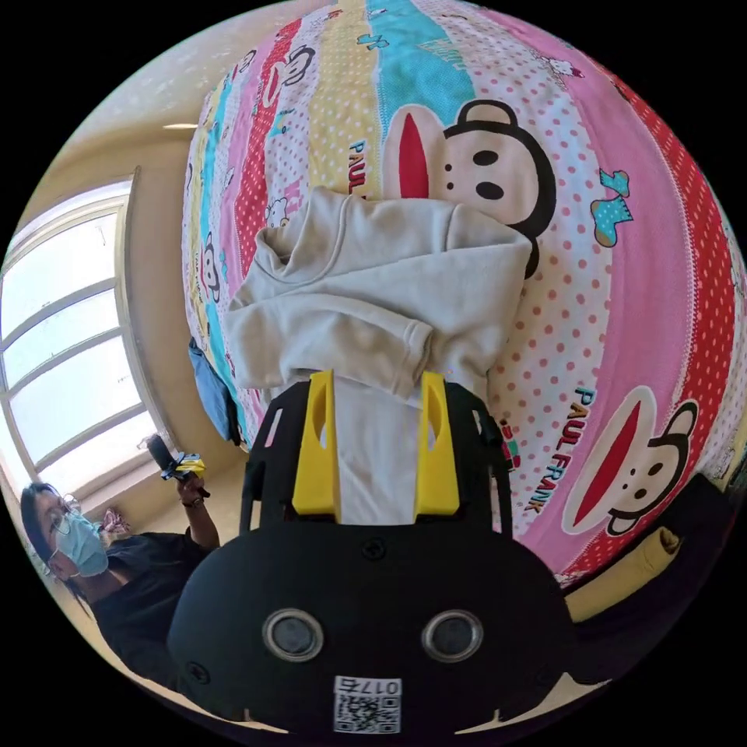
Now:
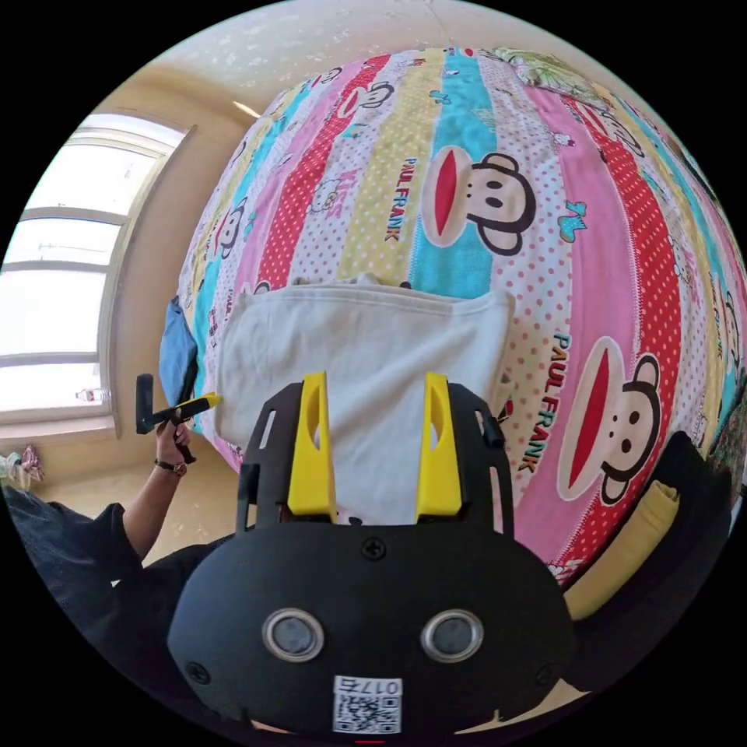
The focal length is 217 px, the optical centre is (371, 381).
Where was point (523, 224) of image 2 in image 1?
[538, 223]
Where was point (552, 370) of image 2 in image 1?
[568, 429]
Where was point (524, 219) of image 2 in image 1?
[539, 214]
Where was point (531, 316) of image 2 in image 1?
[548, 367]
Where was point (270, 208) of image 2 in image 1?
[234, 246]
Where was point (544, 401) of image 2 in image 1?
[554, 457]
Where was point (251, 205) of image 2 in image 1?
[217, 242]
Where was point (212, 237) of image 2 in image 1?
[199, 279]
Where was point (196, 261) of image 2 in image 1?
[195, 304]
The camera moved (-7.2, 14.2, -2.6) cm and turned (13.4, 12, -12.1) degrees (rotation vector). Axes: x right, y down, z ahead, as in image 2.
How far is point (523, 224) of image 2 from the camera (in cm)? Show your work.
Same point in image 1: (538, 223)
Lens distortion: too large to triangulate
Estimated depth ≈ 20.7 cm
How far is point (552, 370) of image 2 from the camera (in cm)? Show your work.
Same point in image 1: (568, 429)
Lens distortion: too large to triangulate
Estimated depth ≈ 21.1 cm
